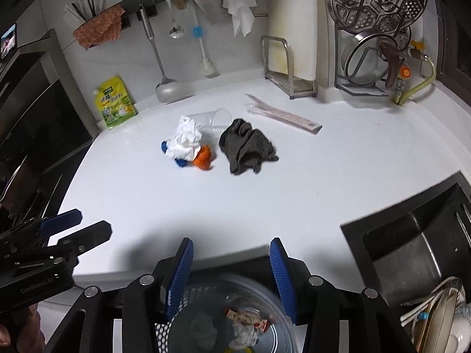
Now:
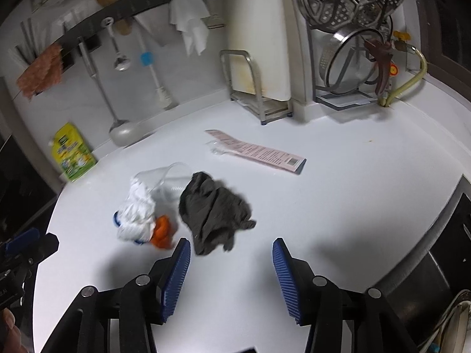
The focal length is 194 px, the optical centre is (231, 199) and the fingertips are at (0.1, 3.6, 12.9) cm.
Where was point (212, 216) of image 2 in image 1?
[248, 144]
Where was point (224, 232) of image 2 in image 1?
[255, 158]
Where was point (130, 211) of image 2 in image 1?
[180, 137]
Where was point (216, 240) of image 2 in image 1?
[248, 162]
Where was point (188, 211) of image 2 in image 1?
[227, 144]
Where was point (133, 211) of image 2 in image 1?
[182, 137]
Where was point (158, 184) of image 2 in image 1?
[206, 121]
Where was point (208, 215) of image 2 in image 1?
[245, 143]
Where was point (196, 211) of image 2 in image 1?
[235, 142]
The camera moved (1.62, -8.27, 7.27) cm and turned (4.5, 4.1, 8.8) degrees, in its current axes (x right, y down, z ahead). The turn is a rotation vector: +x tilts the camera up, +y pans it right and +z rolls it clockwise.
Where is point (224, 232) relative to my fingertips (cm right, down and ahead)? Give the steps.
In image 1: (255, 158)
Lens distortion: small
Corrected for the turn = (255, 158) rotated by (-4.5, -4.1, -8.8) degrees = (236, 172)
Disparity in y = 172 − 232 = -60 px
Pixels from centre = 172 − 199 = -27 px
Depth = (focal length × move down − pixels from centre × move ahead) ÷ disparity = (194 × (-8.27) − (-27) × 7.27) ÷ (-60) = (-1604.38 − (-196.29)) ÷ (-60) = -1408.09 ÷ (-60) = 23.5 cm
Right of the camera = (x − centre x) × depth ÷ focal length = (224 − 231) × 23.5 ÷ 194 = -0.8 cm
Down from the camera = (y − centre y) × depth ÷ focal length = (232 − 199) × 23.5 ÷ 194 = 4.0 cm
Offset = (right, down, depth) − fingertips = (-0.8, 4.0, 23.5) − (0.1, 3.6, 12.9) = (-0.9, 0.4, 10.6) cm
Would closing now pinch that exact spot? no
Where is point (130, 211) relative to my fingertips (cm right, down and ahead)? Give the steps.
In image 1: (180, 137)
Lens distortion: too large to triangulate
Depth by eye ≈ 24.4 cm
Right of the camera ≈ -14.0 cm
Down from the camera ≈ 1.7 cm
Offset = (right, down, depth) − fingertips = (-14.0, 1.7, 24.4) − (0.1, 3.6, 12.9) = (-14.1, -1.9, 11.5) cm
Would closing now pinch that exact spot? no
